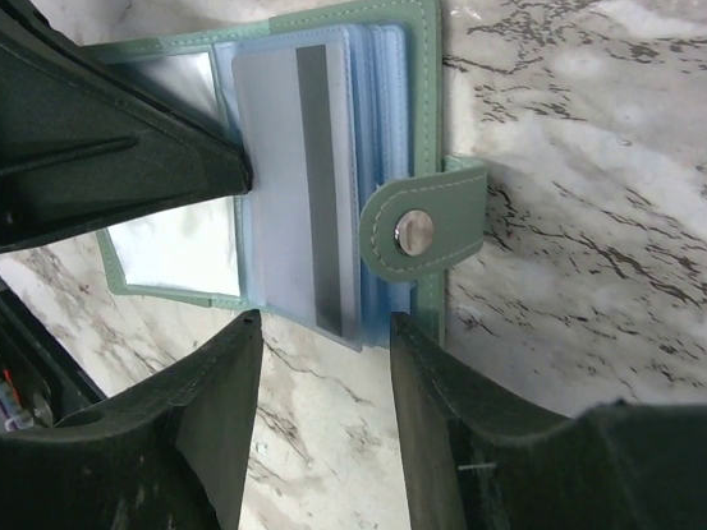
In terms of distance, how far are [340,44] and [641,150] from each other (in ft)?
0.25

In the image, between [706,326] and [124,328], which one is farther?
[124,328]

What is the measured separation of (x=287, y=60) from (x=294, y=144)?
0.02 m

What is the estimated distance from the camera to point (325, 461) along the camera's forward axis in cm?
21.1

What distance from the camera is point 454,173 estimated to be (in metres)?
0.12

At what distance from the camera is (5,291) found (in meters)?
0.41

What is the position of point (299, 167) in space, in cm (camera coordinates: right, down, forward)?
(-1.6, -3.0, 15.3)

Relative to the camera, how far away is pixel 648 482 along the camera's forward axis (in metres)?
0.03

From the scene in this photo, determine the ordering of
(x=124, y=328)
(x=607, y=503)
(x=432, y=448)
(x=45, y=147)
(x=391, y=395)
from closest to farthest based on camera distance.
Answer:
(x=607, y=503) < (x=432, y=448) < (x=45, y=147) < (x=391, y=395) < (x=124, y=328)

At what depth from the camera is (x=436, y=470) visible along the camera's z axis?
7.3 cm

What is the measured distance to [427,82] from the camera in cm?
12.9

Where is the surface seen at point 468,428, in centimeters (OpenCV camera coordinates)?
(1.5, 2.1, 6.5)

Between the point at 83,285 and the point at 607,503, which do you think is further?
the point at 83,285

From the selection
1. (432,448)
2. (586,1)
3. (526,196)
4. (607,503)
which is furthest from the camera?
(526,196)

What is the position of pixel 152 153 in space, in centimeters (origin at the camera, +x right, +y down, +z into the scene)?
(-6.4, -3.5, 15.7)

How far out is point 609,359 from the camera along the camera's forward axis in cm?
12.7

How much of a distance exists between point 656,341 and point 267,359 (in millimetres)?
145

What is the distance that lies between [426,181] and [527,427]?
0.255 ft

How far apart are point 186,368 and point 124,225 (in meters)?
0.13

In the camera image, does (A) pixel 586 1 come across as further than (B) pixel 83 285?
No

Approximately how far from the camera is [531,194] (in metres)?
0.13

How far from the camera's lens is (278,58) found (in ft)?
0.48

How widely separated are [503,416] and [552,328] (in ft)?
0.22
